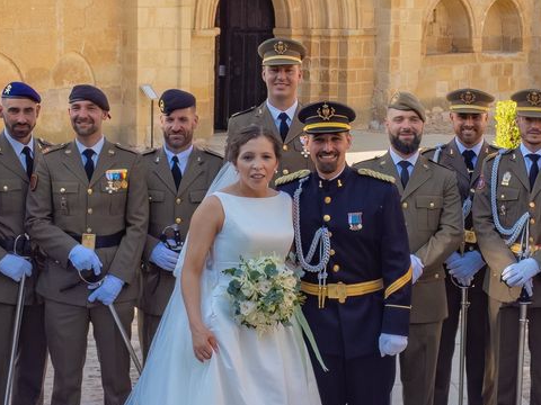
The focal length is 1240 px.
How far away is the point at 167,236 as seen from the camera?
6.87 m

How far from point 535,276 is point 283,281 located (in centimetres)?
173

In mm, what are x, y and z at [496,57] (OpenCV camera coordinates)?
(4197, -2690, 22995)

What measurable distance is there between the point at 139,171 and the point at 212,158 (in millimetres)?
448

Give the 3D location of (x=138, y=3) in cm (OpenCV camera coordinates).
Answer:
(-170, -256, 1603)

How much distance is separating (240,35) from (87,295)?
12.9 m

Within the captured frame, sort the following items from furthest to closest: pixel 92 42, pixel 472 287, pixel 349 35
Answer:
pixel 349 35 → pixel 92 42 → pixel 472 287

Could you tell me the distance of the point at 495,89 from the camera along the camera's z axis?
23.1 metres

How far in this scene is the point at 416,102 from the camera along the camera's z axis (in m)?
6.73

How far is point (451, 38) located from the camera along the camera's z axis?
2278 centimetres

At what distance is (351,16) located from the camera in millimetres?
19458

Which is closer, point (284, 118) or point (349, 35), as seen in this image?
point (284, 118)

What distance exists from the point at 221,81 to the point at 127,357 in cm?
1276

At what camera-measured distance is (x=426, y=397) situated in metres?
6.74

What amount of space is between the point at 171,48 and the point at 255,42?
3010 mm

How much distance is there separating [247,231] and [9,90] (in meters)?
1.85

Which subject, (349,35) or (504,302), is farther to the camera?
(349,35)

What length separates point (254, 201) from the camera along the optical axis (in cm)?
578

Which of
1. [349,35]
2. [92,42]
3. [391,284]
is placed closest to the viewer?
[391,284]

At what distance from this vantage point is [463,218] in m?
6.99

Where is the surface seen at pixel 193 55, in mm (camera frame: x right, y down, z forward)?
(-1061, -2023, 17130)

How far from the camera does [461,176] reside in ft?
23.9

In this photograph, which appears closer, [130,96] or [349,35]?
[130,96]
